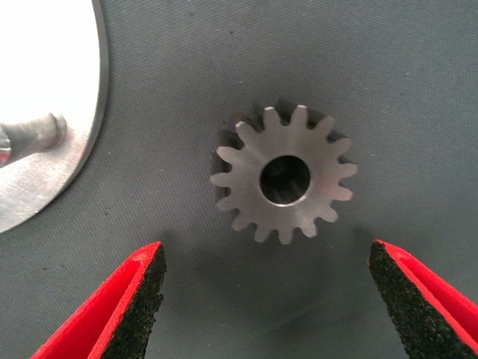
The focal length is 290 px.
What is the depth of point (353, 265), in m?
0.126
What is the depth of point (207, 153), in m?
0.103
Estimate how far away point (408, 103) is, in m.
0.104
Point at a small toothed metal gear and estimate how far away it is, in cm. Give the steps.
Location: (282, 179)
Edges: (266, 107), (298, 227)
Size in pixels = √((298 − 266)² + (227 − 107)²) = 124 px
Real size ≈ 3.8 cm
Distance from the camera = focal length × real size / size in pixels = 290 × 3.8 / 124 = 8.9 cm
